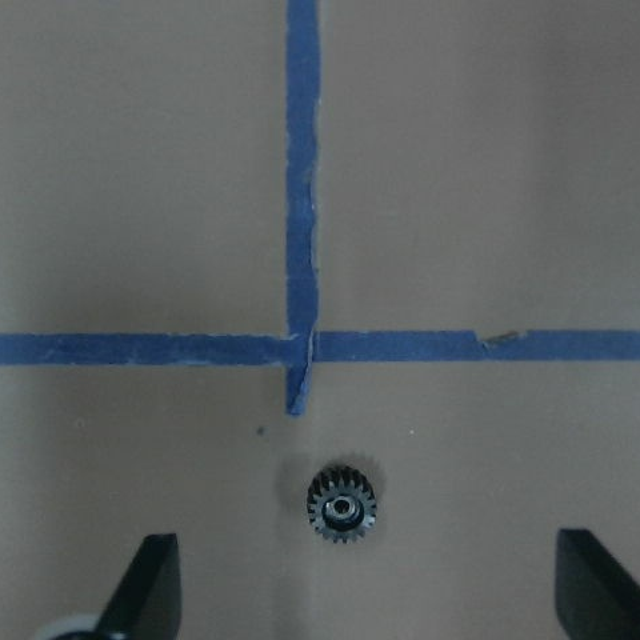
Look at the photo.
Input: Is the blue tape cross at (302,350) to your left, gripper-wise? Answer yes or no.
Output: Yes.
Input: Distance the end effector must still advance to draw even with the blue tape cross at (302,350), in metres?
Output: 0.040 m.
Input: From the wrist camera view, how far is the bearing gear at (342,502) from the fingertips, in metres?
Output: 0.039 m.
